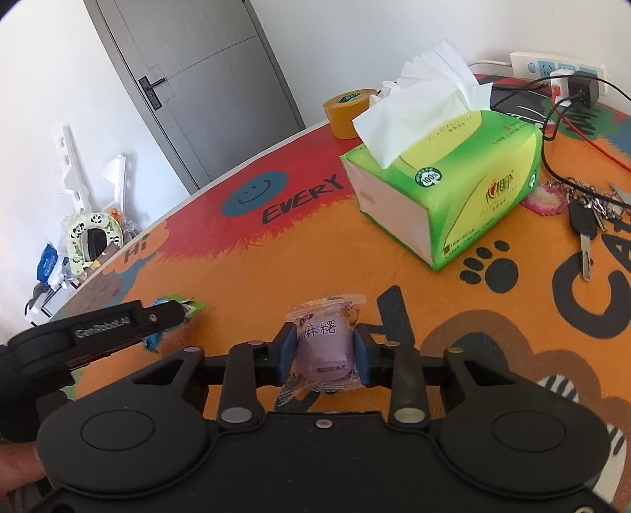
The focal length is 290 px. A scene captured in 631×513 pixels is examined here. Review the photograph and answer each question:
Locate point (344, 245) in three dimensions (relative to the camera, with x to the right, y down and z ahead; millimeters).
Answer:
(16, -12, 231)

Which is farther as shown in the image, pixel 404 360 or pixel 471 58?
pixel 471 58

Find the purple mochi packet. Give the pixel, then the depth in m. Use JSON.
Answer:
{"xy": [325, 345], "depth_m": 0.124}

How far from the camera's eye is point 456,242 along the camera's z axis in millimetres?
170

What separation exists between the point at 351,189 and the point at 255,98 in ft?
5.385

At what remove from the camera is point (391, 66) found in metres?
0.750

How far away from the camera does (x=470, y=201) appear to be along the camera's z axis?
15.5cm

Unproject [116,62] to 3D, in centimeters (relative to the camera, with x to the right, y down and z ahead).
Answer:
(-116.0, -111.2, 105.6)

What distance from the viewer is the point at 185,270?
290 millimetres

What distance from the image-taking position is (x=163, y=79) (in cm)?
125.9

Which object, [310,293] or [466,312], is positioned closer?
[466,312]

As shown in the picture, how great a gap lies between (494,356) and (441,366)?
71 mm

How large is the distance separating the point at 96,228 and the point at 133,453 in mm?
1693

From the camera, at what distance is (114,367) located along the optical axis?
0.736 feet

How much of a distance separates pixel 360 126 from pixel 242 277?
15.5 cm

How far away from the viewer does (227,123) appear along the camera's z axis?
1581 mm

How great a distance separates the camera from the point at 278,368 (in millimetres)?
94

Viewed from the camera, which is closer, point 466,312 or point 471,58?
point 466,312
